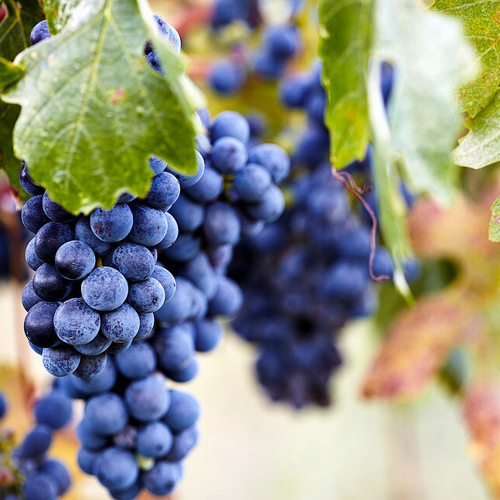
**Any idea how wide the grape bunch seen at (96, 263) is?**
About 1.8 in.

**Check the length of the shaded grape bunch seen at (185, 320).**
About 5.5 in.

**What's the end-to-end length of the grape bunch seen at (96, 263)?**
About 4.6 in.

